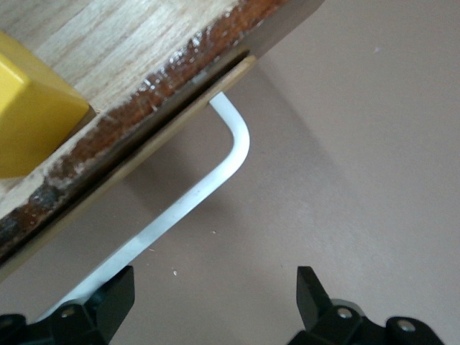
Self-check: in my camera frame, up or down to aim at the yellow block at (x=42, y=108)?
up
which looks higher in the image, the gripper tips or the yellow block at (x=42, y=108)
the yellow block at (x=42, y=108)
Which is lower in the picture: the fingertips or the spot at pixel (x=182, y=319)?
the spot at pixel (x=182, y=319)
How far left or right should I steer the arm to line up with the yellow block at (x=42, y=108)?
left: 9.9 centimetres
